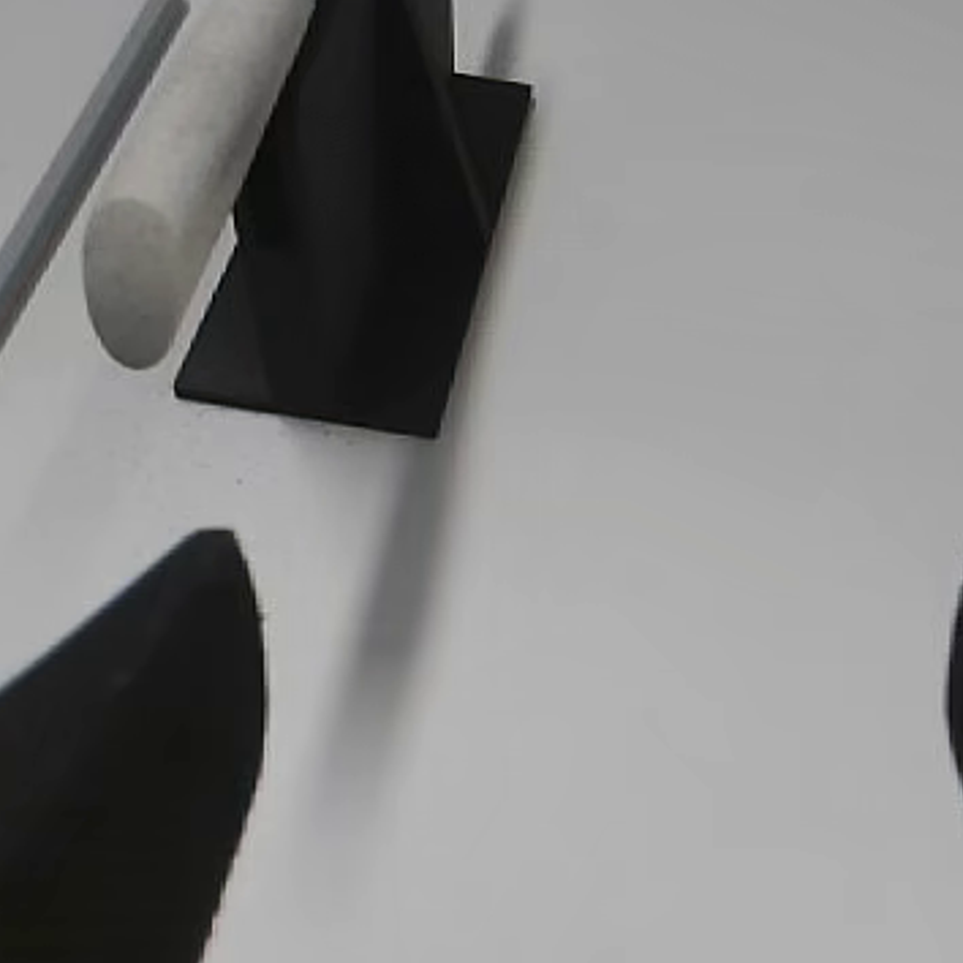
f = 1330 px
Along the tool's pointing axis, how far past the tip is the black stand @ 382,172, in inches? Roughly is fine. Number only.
11
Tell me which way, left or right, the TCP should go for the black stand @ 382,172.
left
